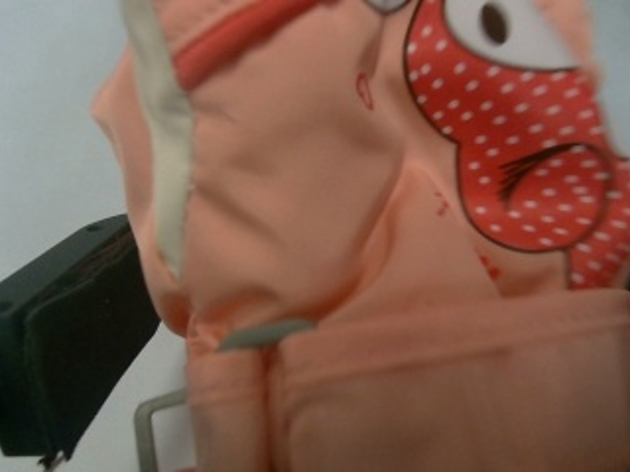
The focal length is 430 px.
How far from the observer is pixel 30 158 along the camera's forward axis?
0.482 feet

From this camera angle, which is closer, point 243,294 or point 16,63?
point 243,294

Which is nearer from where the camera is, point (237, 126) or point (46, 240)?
point (237, 126)

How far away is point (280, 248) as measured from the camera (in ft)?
0.204

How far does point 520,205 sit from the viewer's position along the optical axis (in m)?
0.066

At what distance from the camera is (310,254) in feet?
0.205

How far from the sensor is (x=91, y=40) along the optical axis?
15.8 centimetres

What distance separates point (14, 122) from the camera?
15.0cm

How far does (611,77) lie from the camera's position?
0.496ft

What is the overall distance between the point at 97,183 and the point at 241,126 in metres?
0.103

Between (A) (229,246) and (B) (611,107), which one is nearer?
(A) (229,246)

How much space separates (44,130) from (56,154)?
0.010 m

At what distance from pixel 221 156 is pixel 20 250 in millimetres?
112

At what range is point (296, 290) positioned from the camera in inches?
2.45

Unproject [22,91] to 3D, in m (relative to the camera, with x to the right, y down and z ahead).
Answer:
(-0.100, -0.050, 0.153)

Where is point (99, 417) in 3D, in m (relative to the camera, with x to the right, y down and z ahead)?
(-0.062, 0.053, 0.127)

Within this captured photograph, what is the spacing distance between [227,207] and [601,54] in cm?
16.5

